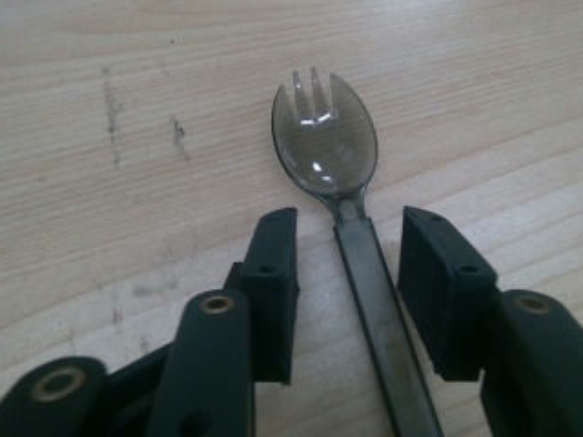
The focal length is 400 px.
[request] Estimate how far from the lens the point at (x=190, y=250) is. In millimeters, please. Leave out the unit.
[reply] 119
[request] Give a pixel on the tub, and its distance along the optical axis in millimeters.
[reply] No tub visible
[request] Give a pixel on the smoky translucent plastic spork, and its distance along the optical axis in millimeters.
[reply] (x=328, y=144), 119 mm
